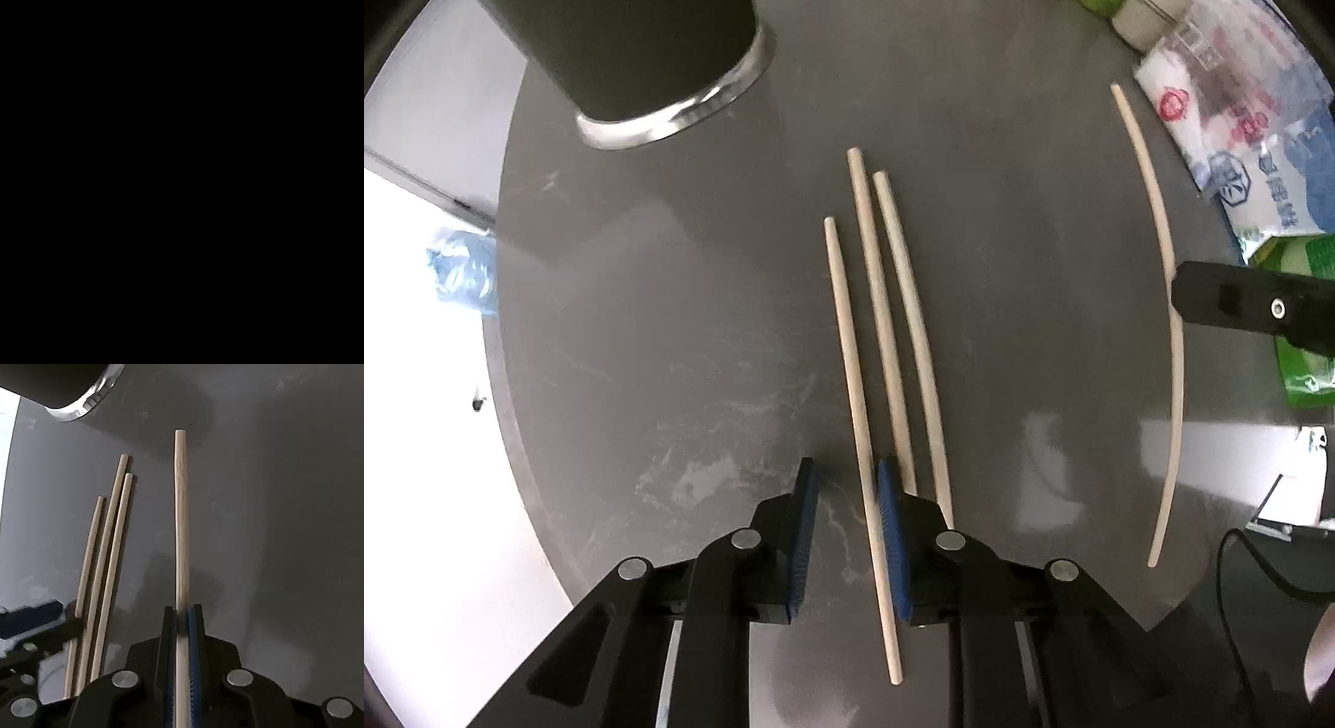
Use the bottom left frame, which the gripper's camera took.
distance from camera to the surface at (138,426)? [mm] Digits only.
217
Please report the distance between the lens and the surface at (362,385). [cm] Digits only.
13.6
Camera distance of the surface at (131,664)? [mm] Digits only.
91
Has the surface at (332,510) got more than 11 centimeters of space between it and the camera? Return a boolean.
True
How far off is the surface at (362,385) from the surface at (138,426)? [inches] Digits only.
5.9
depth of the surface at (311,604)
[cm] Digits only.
14.6
